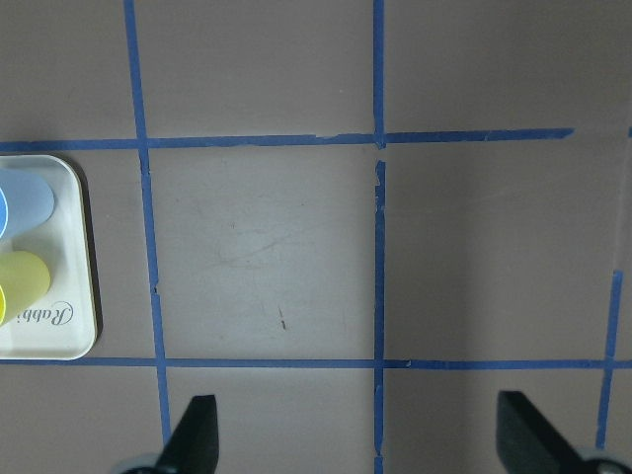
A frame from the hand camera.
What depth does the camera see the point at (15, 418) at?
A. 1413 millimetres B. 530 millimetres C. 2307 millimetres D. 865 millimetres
B.
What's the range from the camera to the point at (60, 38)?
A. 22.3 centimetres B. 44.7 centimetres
B.
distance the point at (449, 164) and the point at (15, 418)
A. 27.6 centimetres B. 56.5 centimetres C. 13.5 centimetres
B.
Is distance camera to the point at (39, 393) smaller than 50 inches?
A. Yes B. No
A.
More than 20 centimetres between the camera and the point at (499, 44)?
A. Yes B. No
A.
